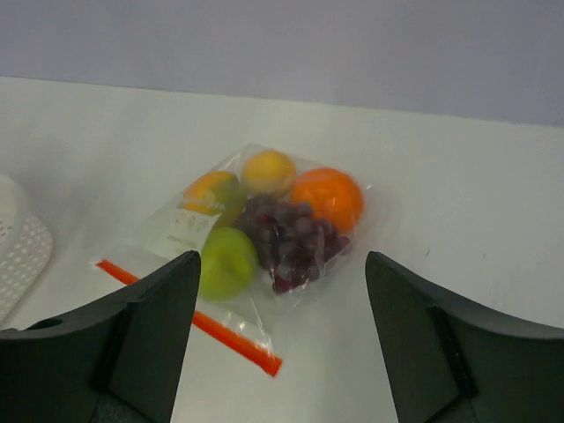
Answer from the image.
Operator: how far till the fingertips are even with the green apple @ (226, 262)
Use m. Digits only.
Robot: 0.100
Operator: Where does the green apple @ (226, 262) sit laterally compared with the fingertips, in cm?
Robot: 5.6 to the left
